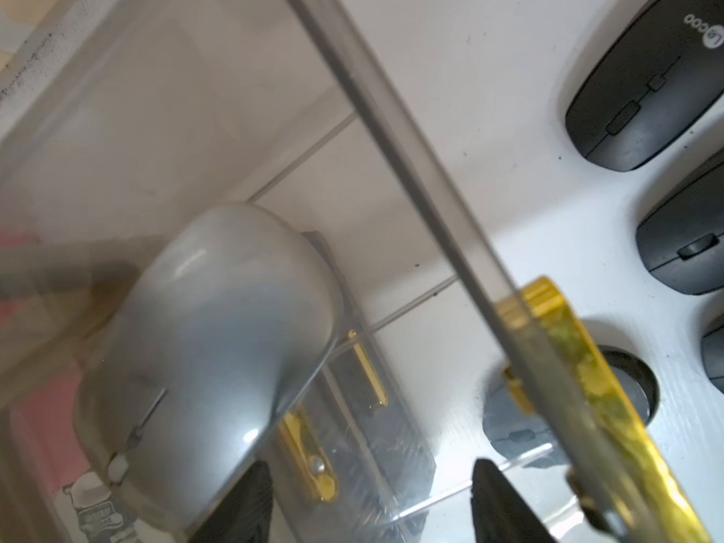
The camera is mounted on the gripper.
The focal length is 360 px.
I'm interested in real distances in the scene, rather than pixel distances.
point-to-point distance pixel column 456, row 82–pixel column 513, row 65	35 millimeters
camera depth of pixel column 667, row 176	209 millimeters
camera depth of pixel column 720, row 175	185 millimeters
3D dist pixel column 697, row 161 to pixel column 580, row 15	104 millimeters
